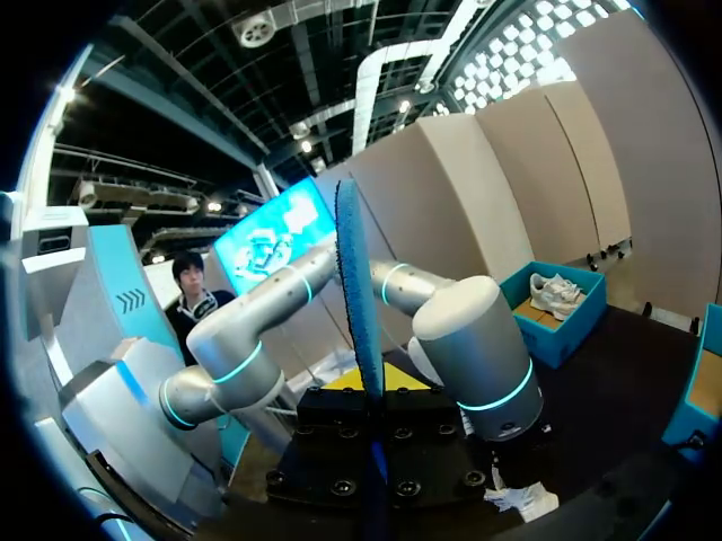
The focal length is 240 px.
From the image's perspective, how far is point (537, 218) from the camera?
184.5cm

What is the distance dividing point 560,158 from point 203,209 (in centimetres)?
744.8

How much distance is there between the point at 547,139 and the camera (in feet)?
4.392

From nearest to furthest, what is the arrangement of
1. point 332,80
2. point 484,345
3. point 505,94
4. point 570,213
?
point 484,345 → point 570,213 → point 505,94 → point 332,80

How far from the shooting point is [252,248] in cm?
168.9

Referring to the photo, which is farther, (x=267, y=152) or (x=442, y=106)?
(x=267, y=152)

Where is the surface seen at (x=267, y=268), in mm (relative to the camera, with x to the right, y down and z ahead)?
(-854, -68, 1729)

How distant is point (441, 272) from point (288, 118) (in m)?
5.512

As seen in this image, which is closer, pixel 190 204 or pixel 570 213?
pixel 570 213

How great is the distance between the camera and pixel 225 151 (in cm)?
401.3

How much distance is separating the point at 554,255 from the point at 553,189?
66.2 cm

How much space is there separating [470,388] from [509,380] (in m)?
0.039

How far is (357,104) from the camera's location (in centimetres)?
457.8

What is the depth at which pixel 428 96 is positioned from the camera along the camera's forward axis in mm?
4883

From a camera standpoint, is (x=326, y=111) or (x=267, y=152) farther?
(x=267, y=152)

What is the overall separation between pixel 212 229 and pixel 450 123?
690.8 cm

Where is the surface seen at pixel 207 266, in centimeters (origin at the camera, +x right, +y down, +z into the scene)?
(-175.4, -11.2, 200.1)

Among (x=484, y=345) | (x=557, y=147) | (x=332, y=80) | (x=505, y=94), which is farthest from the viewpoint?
(x=332, y=80)

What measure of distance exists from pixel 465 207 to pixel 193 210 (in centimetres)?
663.8

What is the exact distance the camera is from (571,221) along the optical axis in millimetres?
1545

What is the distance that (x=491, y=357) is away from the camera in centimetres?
18.4

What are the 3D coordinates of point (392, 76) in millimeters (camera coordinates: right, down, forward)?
(381, -5044, 4351)

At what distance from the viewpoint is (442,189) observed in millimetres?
1670
